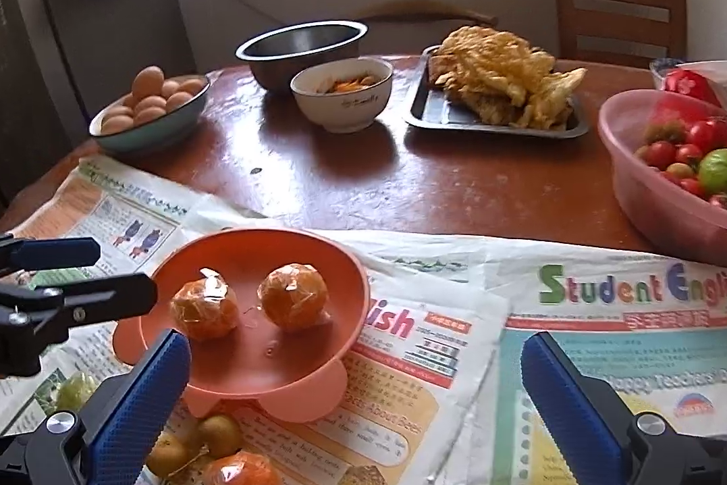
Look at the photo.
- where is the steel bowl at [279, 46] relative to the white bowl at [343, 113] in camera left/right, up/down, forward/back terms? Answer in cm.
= 10.9 left, 16.8 up, 19.3 forward
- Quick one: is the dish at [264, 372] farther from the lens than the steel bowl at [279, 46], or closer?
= closer
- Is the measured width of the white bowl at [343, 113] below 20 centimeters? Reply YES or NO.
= YES
